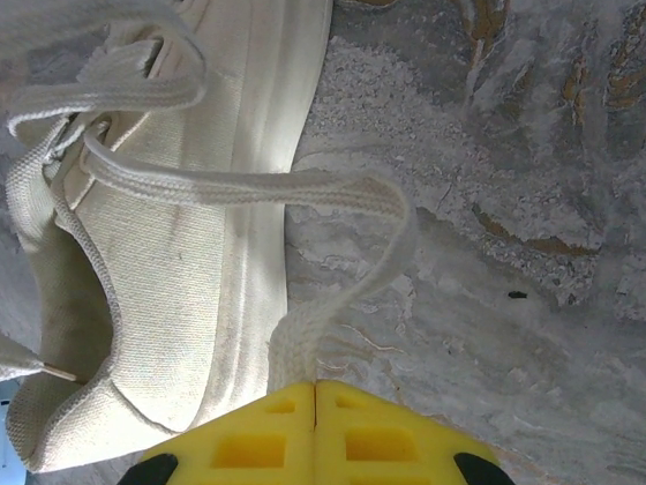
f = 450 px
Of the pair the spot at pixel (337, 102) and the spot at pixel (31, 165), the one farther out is the spot at pixel (337, 102).
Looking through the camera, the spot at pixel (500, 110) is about 15 cm away.
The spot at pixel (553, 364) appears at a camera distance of 15 cm.
